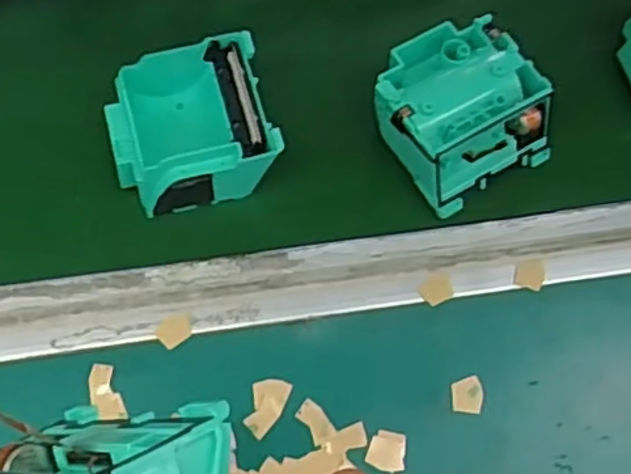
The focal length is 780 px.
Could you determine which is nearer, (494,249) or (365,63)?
(494,249)

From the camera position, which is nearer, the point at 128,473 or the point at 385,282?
the point at 128,473

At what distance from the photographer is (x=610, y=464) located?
1.156 ft

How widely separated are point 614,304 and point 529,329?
44 millimetres

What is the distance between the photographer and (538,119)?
39.6 cm

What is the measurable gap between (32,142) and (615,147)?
1.040ft

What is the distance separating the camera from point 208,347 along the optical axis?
1.197 feet

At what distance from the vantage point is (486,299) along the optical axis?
0.383m

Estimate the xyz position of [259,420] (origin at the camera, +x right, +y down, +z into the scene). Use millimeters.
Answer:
(-25, 84, 351)

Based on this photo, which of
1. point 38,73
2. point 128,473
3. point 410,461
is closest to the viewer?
point 128,473

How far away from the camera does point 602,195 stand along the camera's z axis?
0.410m

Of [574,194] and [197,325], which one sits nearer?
[197,325]

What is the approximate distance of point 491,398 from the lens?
0.362 m

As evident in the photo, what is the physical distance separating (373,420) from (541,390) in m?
0.080

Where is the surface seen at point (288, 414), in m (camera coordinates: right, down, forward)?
(-0.012, 0.082, 0.354)

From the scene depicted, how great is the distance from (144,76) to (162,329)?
126mm

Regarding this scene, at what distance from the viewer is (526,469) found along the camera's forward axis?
0.351 metres

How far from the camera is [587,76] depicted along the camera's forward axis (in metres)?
0.444

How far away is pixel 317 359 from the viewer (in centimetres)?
36.5

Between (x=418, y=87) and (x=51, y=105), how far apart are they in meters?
0.201

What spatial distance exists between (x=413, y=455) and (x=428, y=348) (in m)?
0.050

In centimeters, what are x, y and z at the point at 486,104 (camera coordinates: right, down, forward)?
(8.4, -6.5, 38.8)

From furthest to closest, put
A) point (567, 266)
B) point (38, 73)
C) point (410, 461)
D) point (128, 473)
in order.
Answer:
point (38, 73)
point (567, 266)
point (410, 461)
point (128, 473)
